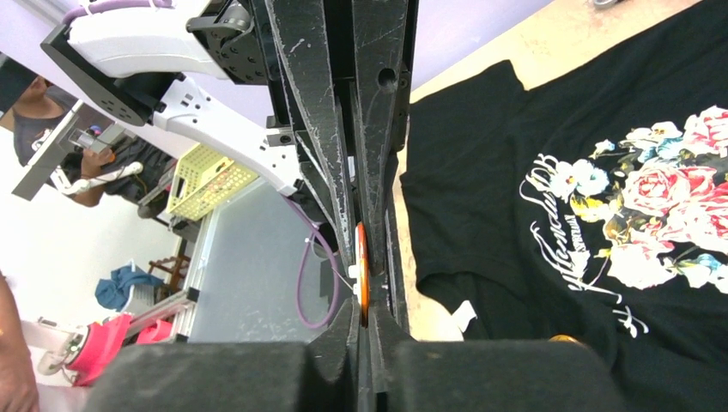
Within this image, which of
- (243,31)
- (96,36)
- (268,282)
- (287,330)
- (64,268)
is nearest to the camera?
(243,31)

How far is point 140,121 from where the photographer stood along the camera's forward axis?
0.44 m

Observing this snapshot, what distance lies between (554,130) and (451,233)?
0.19 meters

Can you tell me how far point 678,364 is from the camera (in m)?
0.29

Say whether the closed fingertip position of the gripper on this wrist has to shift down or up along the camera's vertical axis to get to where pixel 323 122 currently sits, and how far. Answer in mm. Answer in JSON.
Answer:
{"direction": "up", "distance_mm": 72}

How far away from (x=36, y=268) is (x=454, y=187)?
2.67 meters

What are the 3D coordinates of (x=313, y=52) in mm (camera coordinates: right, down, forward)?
(-22, -62, 146)

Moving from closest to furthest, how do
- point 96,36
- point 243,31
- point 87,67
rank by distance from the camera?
point 243,31 < point 96,36 < point 87,67

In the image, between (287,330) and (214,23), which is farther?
(287,330)

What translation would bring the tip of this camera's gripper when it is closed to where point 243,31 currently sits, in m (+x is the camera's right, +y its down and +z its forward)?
(-0.090, -0.166, 0.121)

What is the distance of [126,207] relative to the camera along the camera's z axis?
273.0 centimetres

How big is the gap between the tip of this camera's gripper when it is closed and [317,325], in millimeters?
448

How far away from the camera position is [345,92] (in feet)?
0.52

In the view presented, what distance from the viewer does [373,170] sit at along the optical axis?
154 mm

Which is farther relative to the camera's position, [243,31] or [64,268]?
[64,268]

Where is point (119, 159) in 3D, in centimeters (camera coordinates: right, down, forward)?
(-109.2, -22.5, 160.5)

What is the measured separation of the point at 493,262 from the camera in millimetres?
447

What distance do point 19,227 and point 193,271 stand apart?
6.760 ft

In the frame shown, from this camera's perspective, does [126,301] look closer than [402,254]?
No

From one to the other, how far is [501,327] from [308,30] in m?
0.37

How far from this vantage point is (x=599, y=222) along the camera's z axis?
1.302ft

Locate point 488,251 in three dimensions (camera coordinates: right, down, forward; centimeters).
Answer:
(14.5, 4.9, 45.7)

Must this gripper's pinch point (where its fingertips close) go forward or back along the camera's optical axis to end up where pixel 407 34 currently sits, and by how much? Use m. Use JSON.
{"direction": "forward", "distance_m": 0.030}

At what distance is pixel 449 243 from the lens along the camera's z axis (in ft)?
1.64

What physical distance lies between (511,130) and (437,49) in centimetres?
25.9

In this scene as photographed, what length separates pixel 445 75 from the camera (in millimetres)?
697

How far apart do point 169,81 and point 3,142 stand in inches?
90.10
